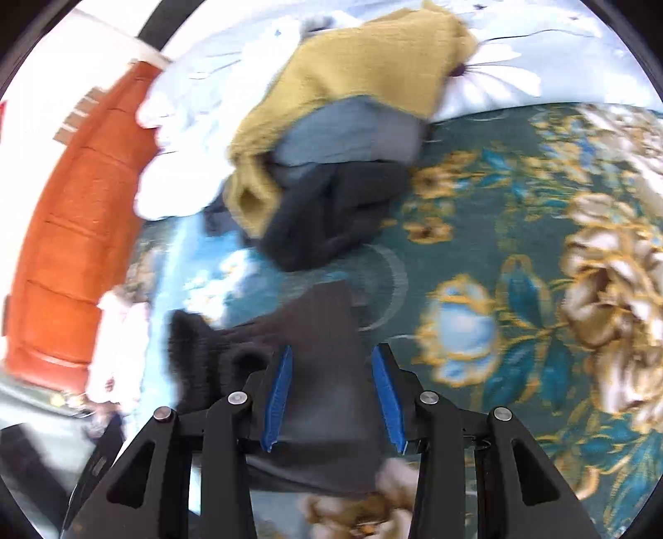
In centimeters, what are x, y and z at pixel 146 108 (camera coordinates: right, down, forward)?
(-71.9, -68.7, 61.6)

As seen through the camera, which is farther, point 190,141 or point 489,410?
point 190,141

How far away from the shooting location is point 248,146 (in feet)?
0.690

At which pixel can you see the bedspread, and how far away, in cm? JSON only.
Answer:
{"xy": [517, 257], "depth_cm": 16.4}

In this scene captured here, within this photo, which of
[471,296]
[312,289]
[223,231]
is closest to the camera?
[471,296]

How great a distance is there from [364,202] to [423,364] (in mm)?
153

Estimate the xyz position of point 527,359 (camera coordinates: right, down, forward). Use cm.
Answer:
(14.4, 5.5, 13.8)

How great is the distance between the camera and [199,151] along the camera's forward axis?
479 mm

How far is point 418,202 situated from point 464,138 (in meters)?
0.102

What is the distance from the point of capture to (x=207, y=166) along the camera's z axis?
1.585 feet

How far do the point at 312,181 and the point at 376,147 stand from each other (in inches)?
2.83

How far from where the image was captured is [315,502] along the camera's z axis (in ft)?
0.590

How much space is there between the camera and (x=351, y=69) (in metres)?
0.163

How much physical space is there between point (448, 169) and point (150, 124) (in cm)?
104.4

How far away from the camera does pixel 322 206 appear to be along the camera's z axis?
242 mm

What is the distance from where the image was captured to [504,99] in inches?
7.06

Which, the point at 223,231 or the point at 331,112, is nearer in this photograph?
the point at 331,112

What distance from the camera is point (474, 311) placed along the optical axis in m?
0.173
